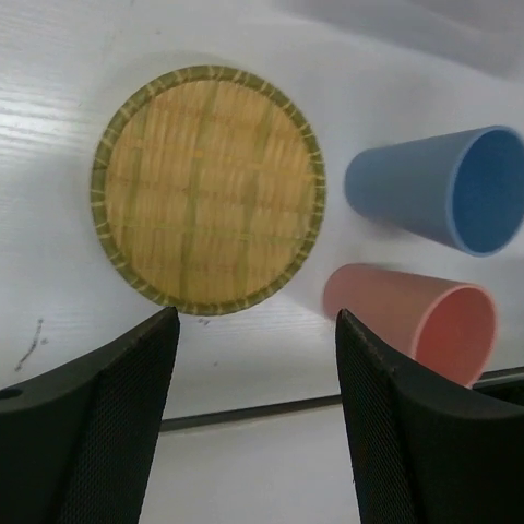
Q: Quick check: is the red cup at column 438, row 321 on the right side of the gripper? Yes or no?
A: yes
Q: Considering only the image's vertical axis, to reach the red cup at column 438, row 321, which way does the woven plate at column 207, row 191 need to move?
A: down
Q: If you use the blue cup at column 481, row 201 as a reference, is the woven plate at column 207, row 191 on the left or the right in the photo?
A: left
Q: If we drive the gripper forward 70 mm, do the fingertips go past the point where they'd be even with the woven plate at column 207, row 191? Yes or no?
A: no
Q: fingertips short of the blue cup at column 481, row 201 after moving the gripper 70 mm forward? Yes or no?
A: yes
